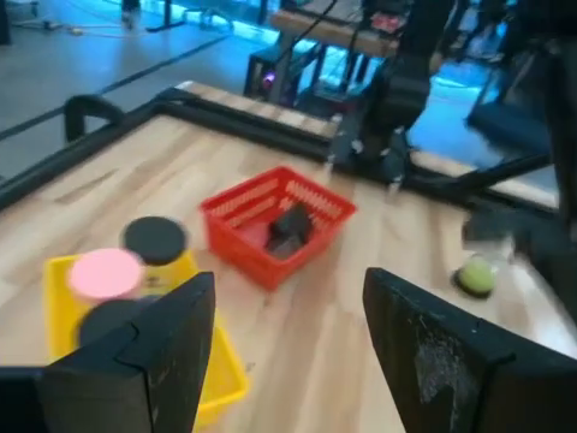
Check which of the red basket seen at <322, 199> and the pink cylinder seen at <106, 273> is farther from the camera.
the red basket
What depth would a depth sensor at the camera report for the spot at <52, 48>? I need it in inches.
approx. 124.5 inches
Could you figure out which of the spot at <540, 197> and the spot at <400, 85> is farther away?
the spot at <540, 197>
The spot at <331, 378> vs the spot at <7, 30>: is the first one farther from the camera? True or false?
false
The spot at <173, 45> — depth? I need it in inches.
approx. 154.1 inches
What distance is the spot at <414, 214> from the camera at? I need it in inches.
approx. 23.0 inches
